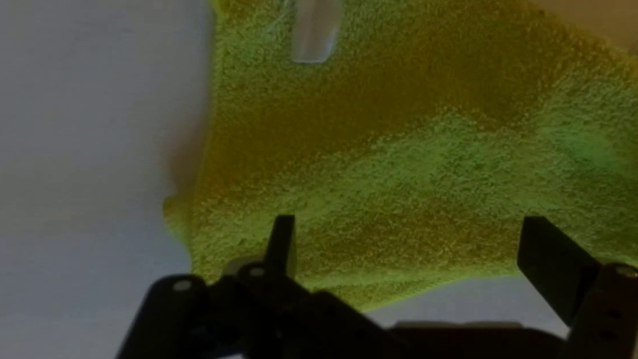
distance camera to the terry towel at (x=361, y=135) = 0.18 meters.
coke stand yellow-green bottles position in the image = Coke stand yellow-green bottles not found.
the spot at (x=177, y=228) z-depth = 0.20 meters.
